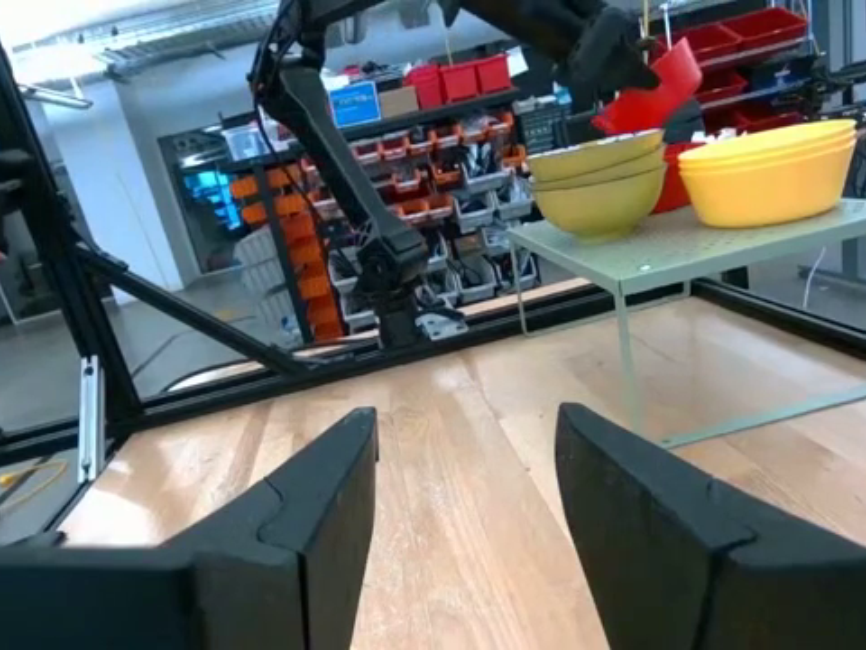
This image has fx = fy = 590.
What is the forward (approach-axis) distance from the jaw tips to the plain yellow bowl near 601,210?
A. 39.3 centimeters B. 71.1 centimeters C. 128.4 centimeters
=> A
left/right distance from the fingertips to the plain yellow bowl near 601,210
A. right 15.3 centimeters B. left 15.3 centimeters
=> A
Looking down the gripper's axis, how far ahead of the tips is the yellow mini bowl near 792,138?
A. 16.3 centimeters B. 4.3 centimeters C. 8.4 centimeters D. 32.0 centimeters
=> D
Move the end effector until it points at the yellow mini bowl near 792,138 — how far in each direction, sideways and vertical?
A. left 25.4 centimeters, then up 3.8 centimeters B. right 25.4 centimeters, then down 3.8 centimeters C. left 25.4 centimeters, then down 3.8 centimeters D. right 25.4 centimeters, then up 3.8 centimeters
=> D
